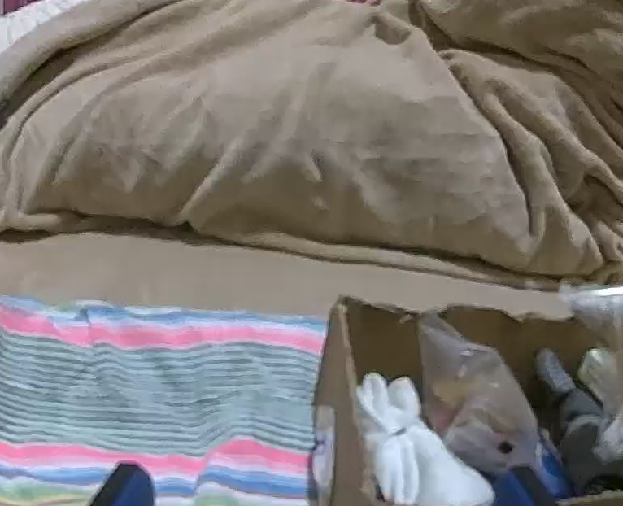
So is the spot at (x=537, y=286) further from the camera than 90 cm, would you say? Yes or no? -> No
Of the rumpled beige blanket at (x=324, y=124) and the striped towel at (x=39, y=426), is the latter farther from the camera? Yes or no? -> No
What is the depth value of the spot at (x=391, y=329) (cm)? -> Around 25.5 cm
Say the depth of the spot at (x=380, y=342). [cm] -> Around 25.8 cm
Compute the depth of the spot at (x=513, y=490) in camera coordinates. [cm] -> Around 9.6 cm
